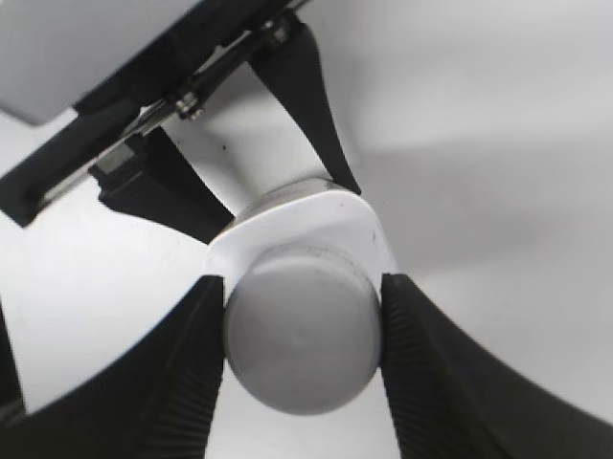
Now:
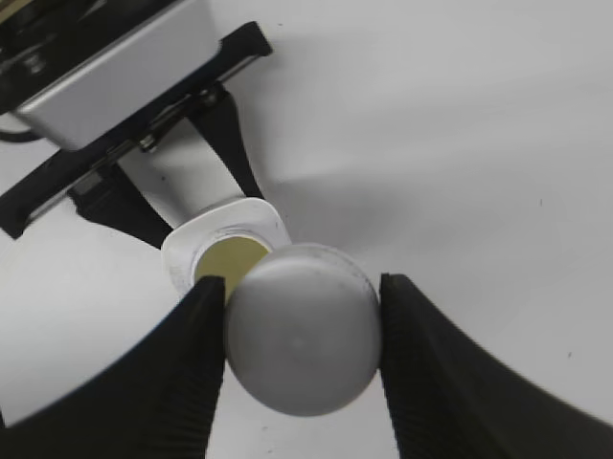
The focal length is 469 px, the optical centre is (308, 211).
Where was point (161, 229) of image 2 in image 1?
[212, 222]
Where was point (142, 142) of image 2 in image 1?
[179, 105]
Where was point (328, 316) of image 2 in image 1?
moved
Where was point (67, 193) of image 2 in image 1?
[89, 171]
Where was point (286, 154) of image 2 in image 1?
[387, 113]
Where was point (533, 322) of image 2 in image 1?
out of view
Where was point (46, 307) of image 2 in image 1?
[87, 303]
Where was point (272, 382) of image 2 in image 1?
moved
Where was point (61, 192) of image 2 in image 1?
[82, 169]
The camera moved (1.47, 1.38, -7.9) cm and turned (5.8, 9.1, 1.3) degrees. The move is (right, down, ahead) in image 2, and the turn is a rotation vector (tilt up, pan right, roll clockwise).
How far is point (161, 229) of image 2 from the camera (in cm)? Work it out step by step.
In image 1: (212, 222)
Lens distortion: small
Corrected for the turn = (212, 222) rotated by (-5.8, -9.1, -1.3) degrees = (131, 275)
Disparity in y = 275 - 229 = 46 px
Pixels from centre = 275 - 211 = 64 px
Depth = (focal length · move down - pixels from centre · move ahead) / disparity = (469 · 1.38 - 64 · (-7.9)) / 46 = (647.22 - (-505.6)) / 46 = 1152.82 / 46 = 25.1 cm
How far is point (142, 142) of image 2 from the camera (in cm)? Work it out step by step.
In image 1: (179, 105)
Lens distortion: small
Corrected for the turn = (179, 105) rotated by (-5.8, -9.1, -1.3) degrees = (96, 153)
Disparity in x = 96 - 142 = -46 px
Pixels from centre = 96 - 308 = -212 px
Depth = (focal length · move right - pixels from centre · move ahead) / disparity = (469 · 1.47 - (-212) · (-7.9)) / (-46) = (689.43 - 1674.8) / (-46) = -985.37 / (-46) = 21.4 cm
